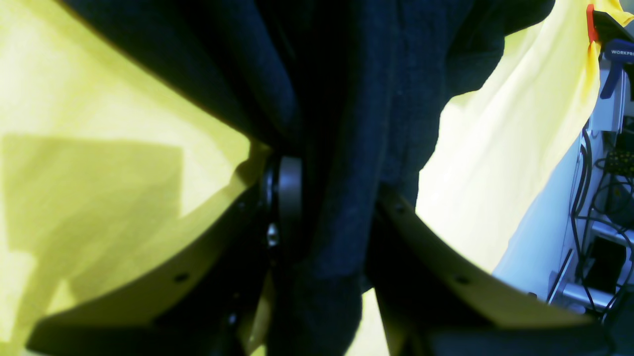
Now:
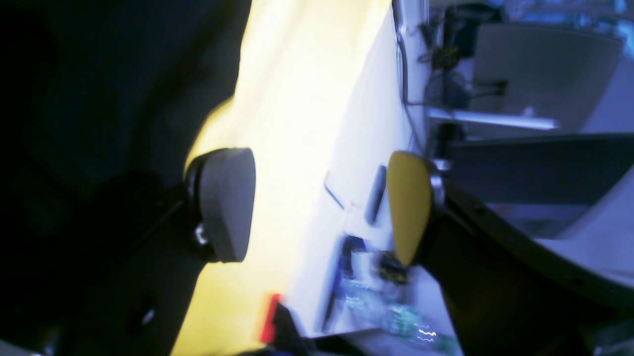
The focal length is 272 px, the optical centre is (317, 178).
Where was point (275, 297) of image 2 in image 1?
out of view
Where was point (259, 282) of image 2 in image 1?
out of view
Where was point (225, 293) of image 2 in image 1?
out of view
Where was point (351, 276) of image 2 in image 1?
out of view
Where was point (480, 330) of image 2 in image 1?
on the gripper
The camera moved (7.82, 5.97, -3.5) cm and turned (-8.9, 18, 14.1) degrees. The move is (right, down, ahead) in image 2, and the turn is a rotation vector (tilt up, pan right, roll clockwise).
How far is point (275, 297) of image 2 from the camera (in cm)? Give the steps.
In image 1: out of view, so can't triangulate
Depth by eye ≈ 34.6 cm
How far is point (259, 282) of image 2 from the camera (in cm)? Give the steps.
In image 1: out of view, so can't triangulate
Depth by eye ≈ 31.7 cm
